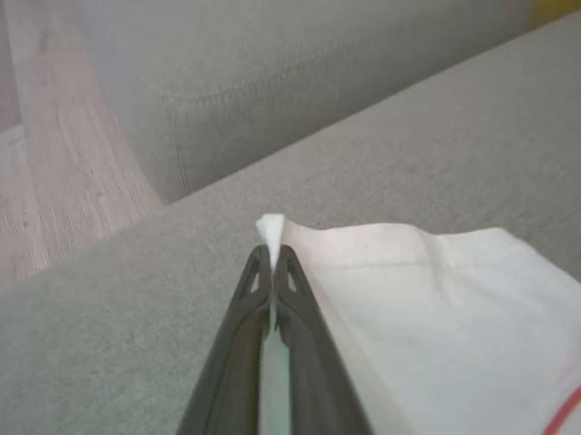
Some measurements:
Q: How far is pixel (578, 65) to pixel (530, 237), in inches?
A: 7.1 in
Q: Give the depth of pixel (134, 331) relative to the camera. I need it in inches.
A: 5.0 in
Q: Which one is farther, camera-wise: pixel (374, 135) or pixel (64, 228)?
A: pixel (64, 228)
